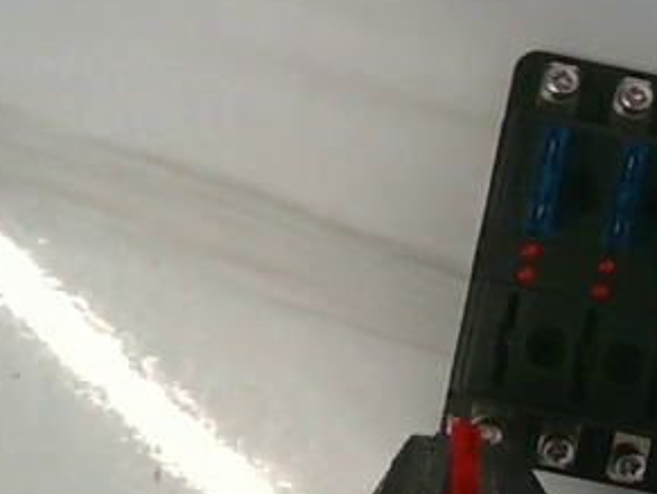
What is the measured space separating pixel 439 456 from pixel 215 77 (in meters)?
0.105

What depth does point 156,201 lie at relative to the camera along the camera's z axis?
0.201 metres

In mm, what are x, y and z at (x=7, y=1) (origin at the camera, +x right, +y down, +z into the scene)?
(-66, -51, 207)

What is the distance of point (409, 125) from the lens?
19.0 centimetres

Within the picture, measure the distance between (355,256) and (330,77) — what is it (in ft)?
0.123

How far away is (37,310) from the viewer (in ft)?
0.675

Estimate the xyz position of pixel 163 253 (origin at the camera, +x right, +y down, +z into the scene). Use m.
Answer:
(-0.035, 0.002, 0.200)

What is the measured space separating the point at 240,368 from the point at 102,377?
0.101ft

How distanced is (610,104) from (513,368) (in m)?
0.057

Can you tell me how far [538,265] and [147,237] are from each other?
0.086 meters

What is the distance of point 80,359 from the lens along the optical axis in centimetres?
20.4

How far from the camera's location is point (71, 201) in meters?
0.204

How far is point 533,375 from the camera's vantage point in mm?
166

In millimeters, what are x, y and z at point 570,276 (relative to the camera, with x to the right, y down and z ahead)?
(46, 5, 164)

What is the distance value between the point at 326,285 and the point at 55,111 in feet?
0.225

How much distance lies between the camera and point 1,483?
0.207 meters

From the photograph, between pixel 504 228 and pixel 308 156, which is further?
pixel 308 156

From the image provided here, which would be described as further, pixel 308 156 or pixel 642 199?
pixel 308 156

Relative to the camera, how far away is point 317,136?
0.194 meters

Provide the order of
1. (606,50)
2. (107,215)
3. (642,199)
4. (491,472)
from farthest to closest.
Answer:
(107,215) → (606,50) → (642,199) → (491,472)

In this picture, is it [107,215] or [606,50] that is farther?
[107,215]

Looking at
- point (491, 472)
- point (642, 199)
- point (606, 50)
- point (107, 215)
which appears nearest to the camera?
point (491, 472)

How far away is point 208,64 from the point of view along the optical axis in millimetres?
199
